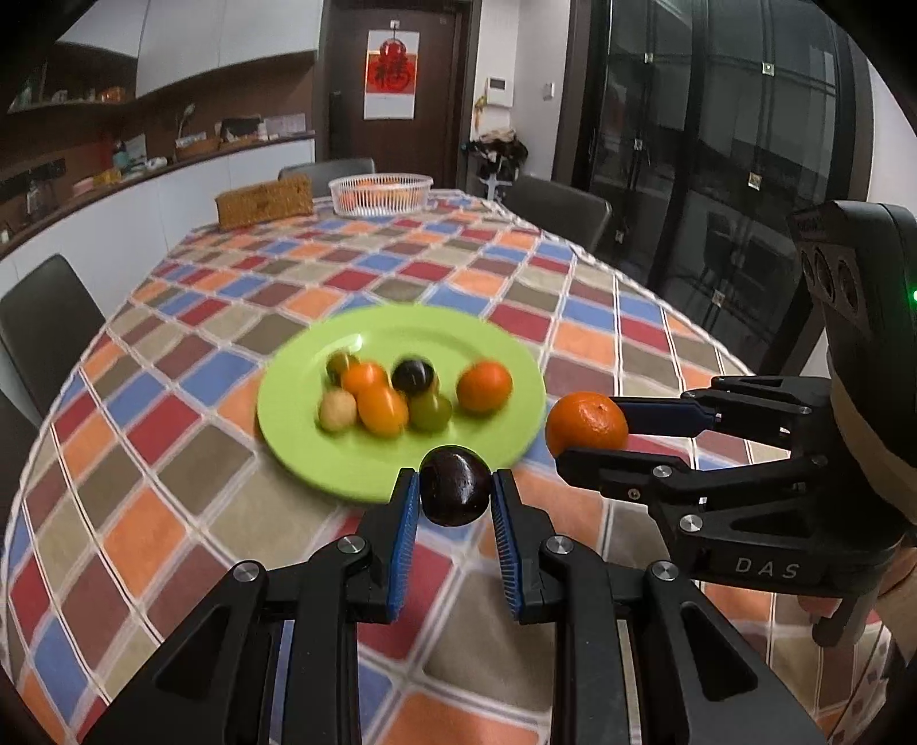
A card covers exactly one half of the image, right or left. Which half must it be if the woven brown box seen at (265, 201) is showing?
right
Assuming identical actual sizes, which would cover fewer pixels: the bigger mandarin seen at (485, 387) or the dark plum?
the bigger mandarin
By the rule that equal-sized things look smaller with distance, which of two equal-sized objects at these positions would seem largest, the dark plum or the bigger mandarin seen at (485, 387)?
the dark plum
